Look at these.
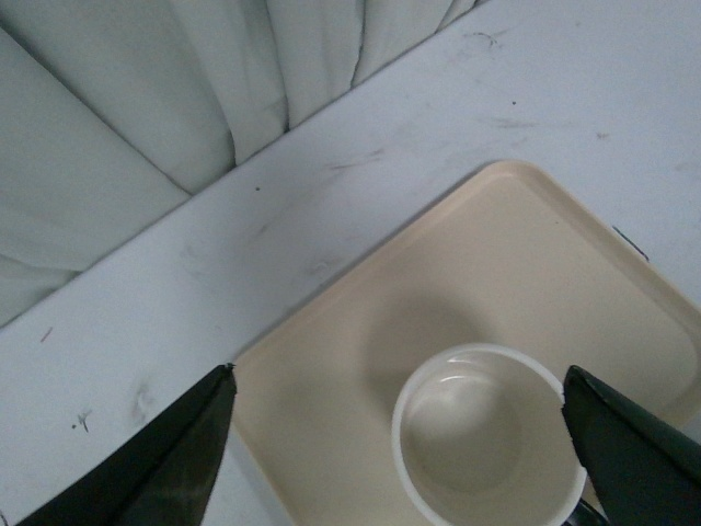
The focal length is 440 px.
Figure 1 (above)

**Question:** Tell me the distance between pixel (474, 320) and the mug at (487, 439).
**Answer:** 8.1 cm

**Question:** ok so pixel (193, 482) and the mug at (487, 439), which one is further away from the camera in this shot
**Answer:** the mug at (487, 439)

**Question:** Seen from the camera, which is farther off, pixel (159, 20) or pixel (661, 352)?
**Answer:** pixel (661, 352)

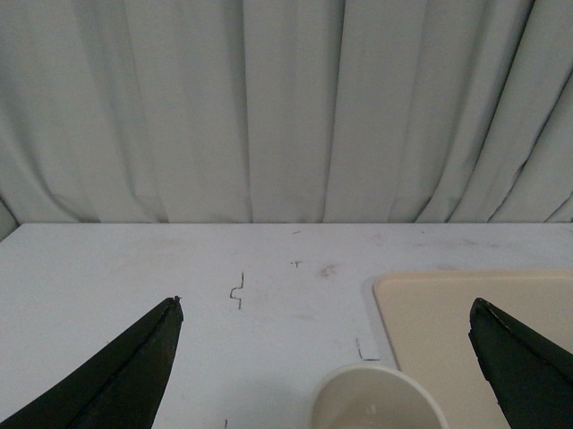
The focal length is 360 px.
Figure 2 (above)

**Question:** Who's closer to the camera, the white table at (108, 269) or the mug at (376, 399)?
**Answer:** the mug

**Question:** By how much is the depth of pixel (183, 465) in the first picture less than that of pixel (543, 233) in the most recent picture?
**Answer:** 52.1 cm

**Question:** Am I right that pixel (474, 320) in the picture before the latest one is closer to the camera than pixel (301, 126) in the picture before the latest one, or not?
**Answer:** yes

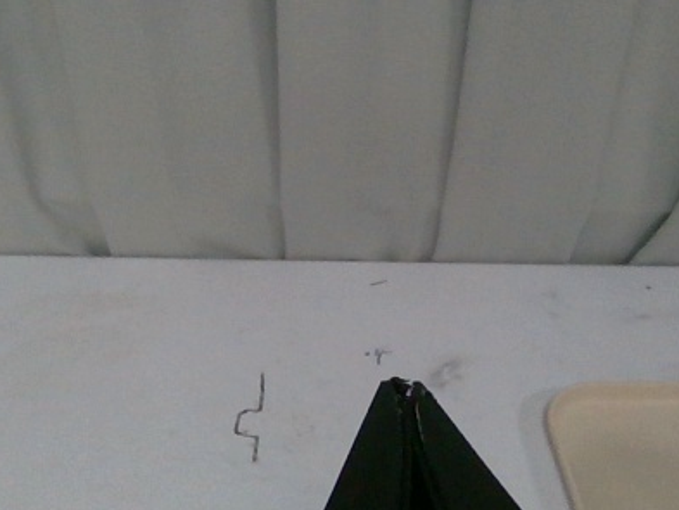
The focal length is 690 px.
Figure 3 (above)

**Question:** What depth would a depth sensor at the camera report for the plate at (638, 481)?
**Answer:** 38.6 cm

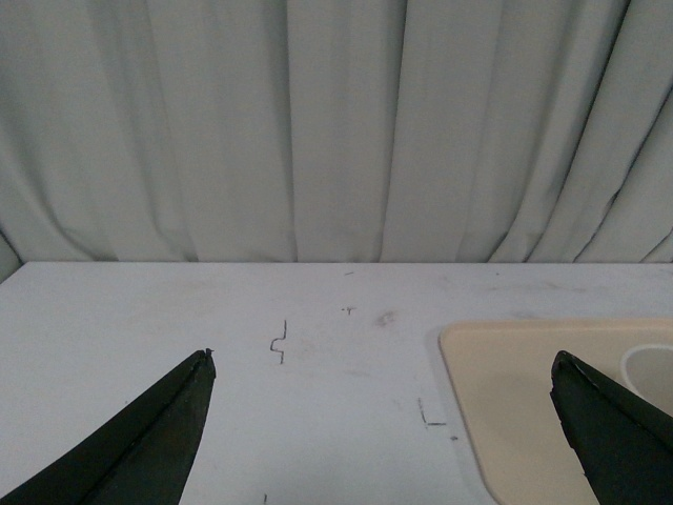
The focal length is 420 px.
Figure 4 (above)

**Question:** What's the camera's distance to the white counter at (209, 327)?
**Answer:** 49.3 cm

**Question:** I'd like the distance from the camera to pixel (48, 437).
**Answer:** 36.6 cm

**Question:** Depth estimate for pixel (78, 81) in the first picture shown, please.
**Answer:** 22.2 cm

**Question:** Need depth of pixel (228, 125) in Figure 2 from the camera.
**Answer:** 49.6 cm

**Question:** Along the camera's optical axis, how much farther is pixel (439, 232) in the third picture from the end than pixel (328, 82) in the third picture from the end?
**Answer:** 13.9 cm

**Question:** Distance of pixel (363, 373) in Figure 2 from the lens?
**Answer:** 27.3 cm

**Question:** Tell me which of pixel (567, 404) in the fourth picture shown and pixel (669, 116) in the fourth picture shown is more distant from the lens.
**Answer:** pixel (669, 116) in the fourth picture shown

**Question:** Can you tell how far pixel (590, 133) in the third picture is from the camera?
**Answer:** 47.0 cm

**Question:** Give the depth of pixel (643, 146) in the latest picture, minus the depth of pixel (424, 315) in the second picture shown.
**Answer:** 7.0 cm

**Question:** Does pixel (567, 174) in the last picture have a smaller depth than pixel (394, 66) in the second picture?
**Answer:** no

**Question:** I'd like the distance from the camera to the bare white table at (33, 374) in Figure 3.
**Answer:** 45.3 cm

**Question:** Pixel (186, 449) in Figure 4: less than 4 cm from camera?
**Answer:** no

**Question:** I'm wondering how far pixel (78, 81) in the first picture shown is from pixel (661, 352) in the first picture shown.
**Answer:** 38.5 cm

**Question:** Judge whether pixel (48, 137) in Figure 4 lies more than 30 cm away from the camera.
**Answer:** yes

